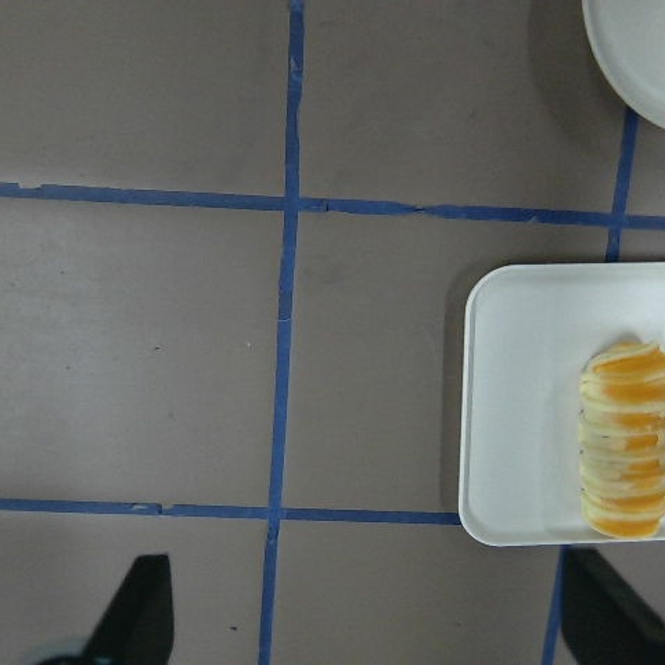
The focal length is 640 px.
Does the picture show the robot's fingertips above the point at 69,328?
no
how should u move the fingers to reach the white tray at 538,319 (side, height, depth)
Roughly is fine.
right 6 inches, then up 1 inch, then forward 13 inches
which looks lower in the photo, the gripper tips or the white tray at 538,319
the gripper tips
